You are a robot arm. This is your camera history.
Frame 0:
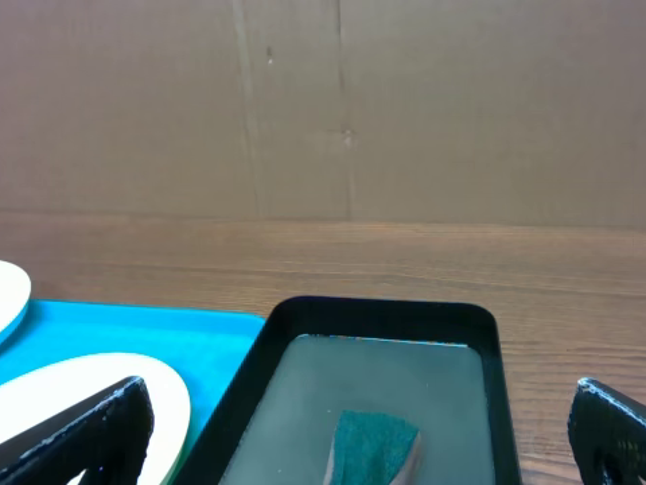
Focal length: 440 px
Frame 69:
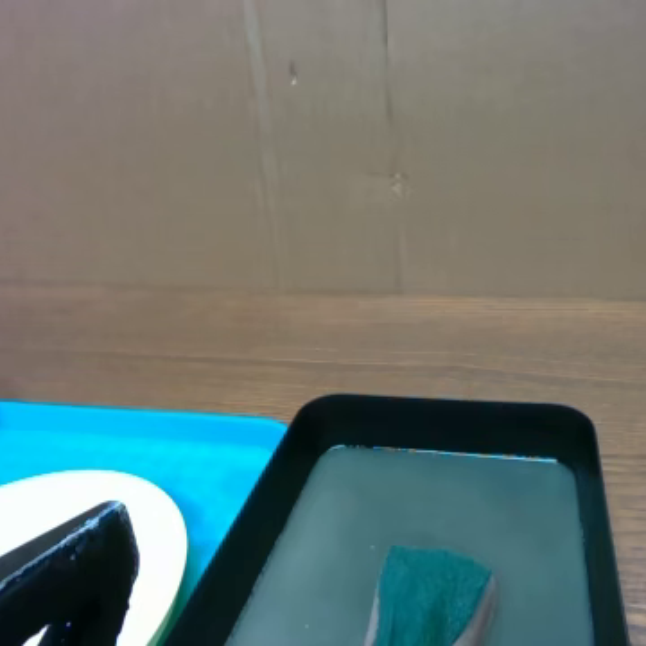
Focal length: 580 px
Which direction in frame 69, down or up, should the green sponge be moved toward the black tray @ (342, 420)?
up

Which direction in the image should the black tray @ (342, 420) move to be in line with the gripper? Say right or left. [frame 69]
right

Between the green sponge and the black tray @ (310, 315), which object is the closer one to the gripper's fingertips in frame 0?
green sponge

